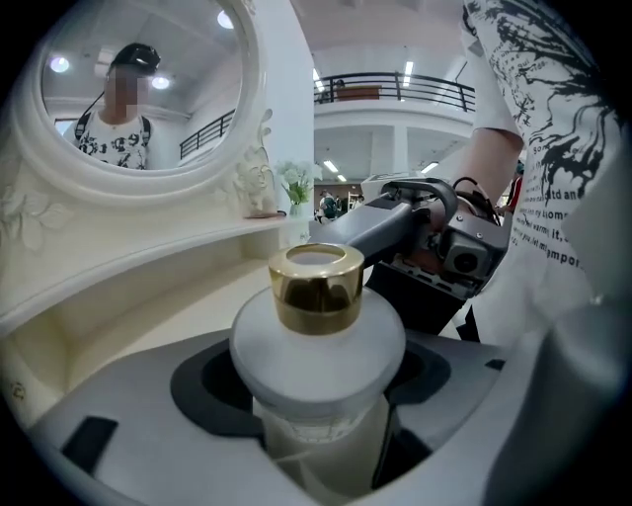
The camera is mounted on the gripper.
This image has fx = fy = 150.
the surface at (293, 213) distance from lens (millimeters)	544
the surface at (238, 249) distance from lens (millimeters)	330
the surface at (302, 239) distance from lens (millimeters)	404
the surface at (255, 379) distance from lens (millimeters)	55
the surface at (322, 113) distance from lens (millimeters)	2531
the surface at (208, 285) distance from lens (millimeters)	214
